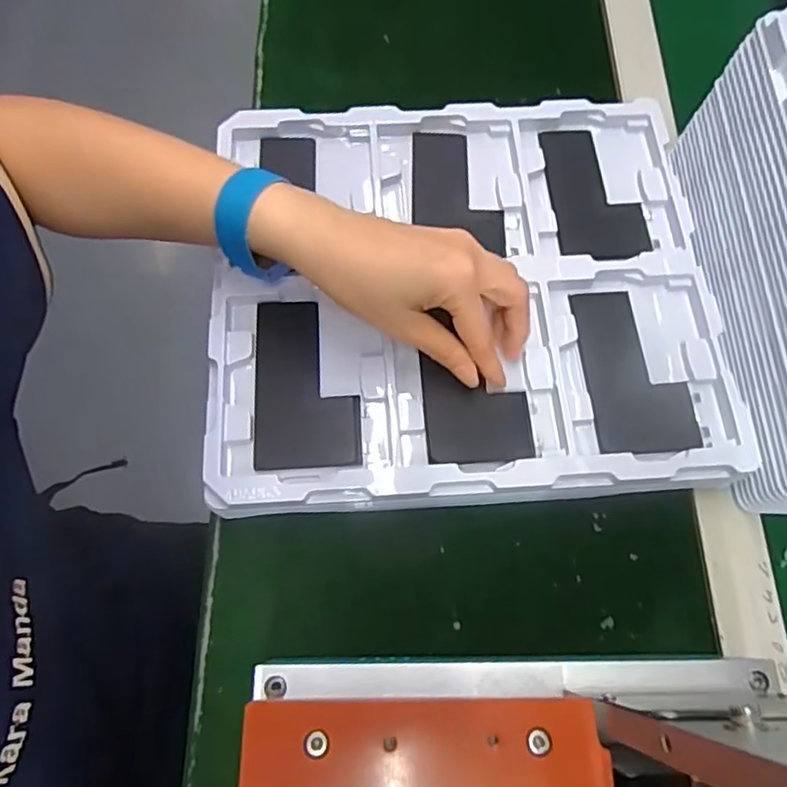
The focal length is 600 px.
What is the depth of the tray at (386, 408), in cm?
40.1
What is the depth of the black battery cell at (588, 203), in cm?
41.4
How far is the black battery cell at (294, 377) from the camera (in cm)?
36.9
